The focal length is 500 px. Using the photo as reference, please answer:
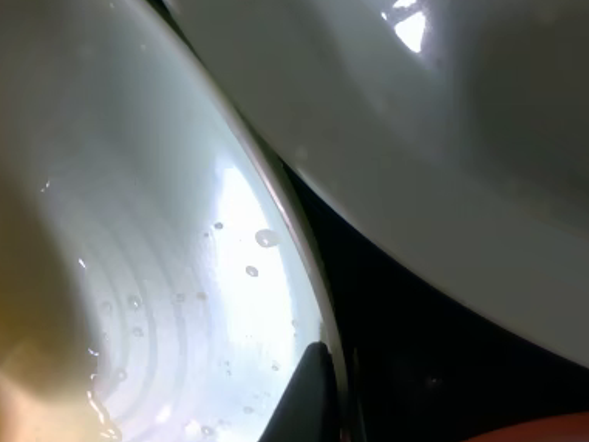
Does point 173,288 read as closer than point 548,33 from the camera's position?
No

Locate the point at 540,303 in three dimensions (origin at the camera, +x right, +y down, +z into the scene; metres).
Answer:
(0.038, 0.013, 0.075)

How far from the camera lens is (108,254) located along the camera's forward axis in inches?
4.17

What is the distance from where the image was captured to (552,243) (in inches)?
2.91

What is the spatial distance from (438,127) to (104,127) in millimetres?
60

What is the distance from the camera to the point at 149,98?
3.46 inches

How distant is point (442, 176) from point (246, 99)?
3.2 centimetres

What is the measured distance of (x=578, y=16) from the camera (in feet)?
0.208

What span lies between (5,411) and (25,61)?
0.296 feet

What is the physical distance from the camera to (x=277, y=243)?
91mm

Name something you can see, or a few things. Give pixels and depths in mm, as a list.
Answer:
- wet pale plate (147, 277): 105 mm

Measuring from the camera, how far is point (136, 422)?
12.2 centimetres

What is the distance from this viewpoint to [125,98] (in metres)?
0.090

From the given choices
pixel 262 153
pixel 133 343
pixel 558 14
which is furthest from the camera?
pixel 133 343

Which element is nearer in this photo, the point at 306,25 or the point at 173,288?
the point at 306,25

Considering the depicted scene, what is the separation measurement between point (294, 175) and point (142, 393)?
2.63 inches

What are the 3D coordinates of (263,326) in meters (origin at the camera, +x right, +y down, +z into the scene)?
(-0.006, 0.020, 0.099)

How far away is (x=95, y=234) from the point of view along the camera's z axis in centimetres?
10.5
